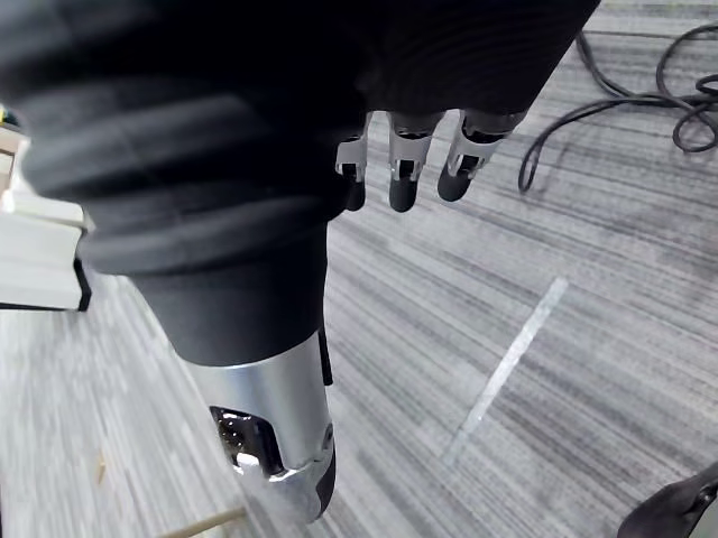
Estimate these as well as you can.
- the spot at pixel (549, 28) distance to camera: 7 cm
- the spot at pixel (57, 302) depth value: 175 cm
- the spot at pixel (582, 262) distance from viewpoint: 44 cm
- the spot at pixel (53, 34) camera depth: 4 cm
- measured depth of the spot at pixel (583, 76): 47 cm
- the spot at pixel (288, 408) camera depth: 7 cm
